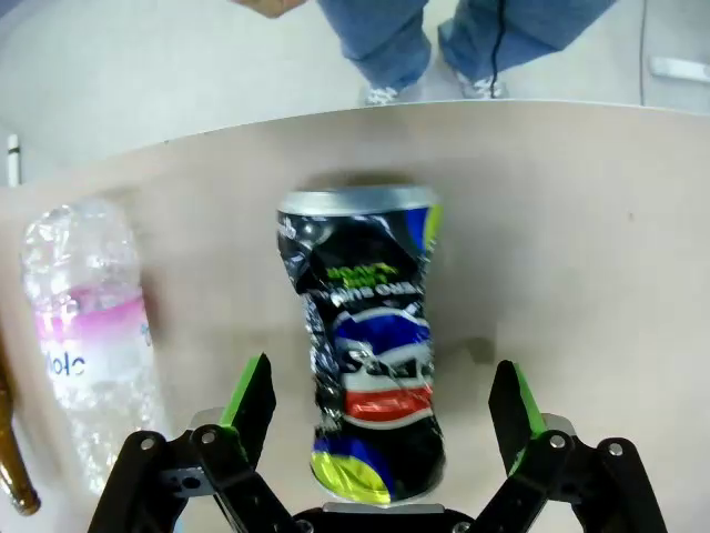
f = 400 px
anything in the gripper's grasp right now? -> No, the jaws are open and empty.
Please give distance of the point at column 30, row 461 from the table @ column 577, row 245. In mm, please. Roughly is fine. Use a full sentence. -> The estimated distance from the table @ column 577, row 245 to the point at column 30, row 461 is 387 mm.
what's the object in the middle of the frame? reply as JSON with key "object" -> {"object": "crushed soda can"}
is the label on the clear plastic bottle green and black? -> No, it's pink and white.
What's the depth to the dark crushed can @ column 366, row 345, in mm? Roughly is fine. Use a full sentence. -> Relative to the camera, the dark crushed can @ column 366, row 345 sits at a depth of 117 mm.
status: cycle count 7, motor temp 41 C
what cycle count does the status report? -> 7
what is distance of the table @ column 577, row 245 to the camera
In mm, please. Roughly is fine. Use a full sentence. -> The distance from the camera to the table @ column 577, row 245 is 143 mm.
